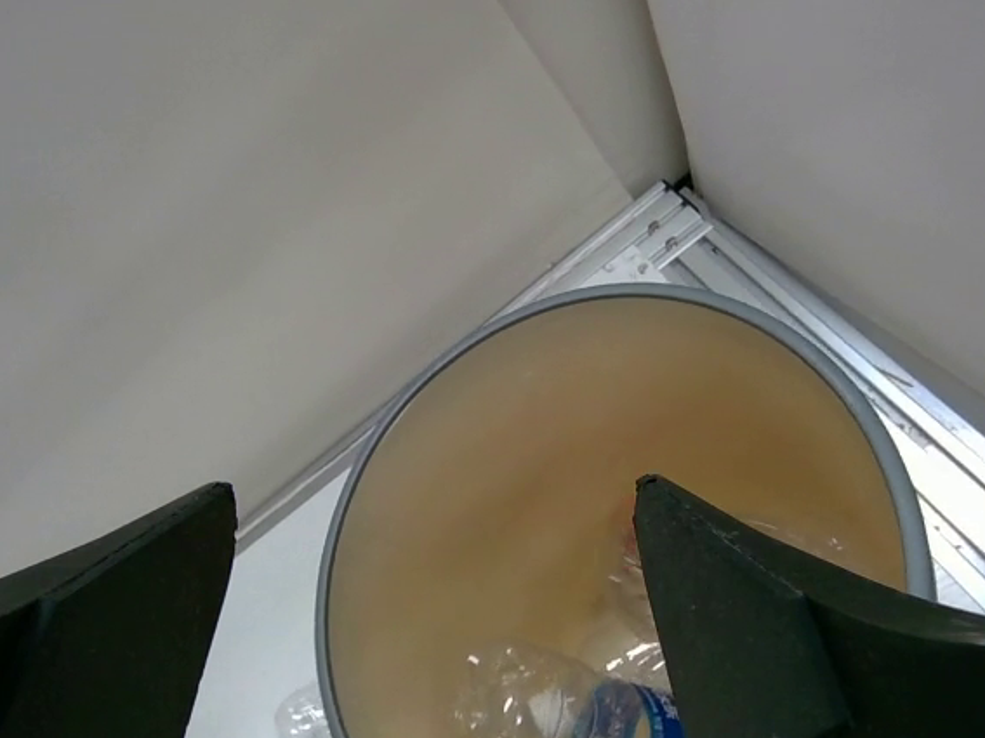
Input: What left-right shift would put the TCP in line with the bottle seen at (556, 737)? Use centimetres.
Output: Right by 6.2 cm
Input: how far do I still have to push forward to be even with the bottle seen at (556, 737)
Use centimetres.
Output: Approximately 2.4 cm
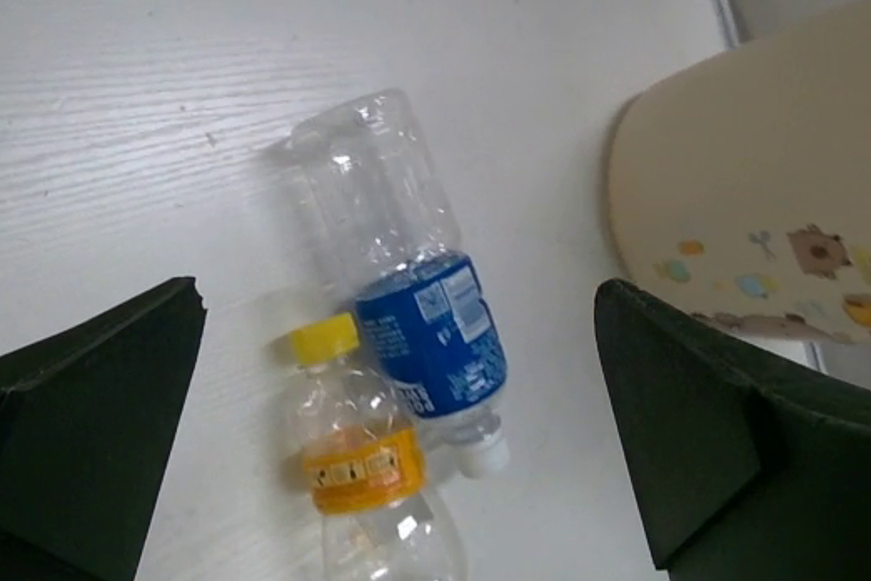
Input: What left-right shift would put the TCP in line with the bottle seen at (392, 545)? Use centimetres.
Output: Left by 1.0 cm
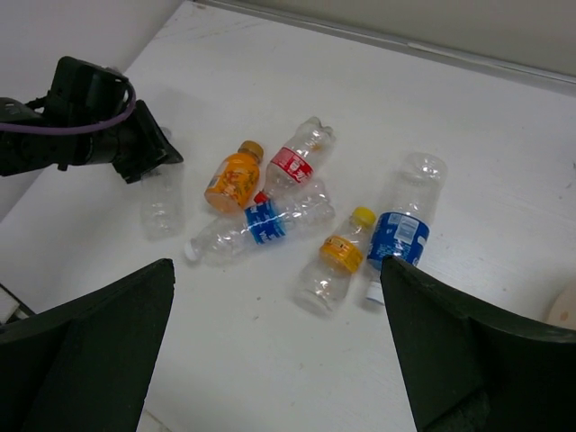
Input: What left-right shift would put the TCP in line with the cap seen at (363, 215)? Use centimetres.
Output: Right by 10.7 cm
